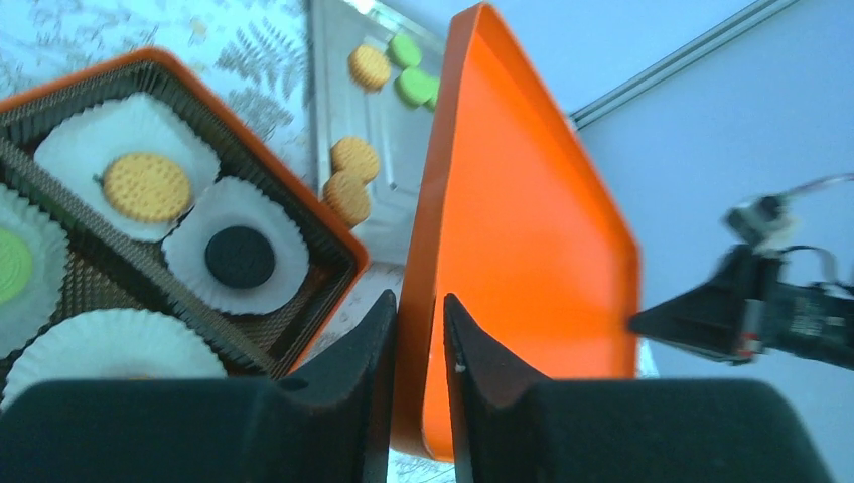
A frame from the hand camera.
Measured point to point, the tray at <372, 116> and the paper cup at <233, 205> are 20.3 cm apart.
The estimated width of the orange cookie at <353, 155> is 4.9 cm.
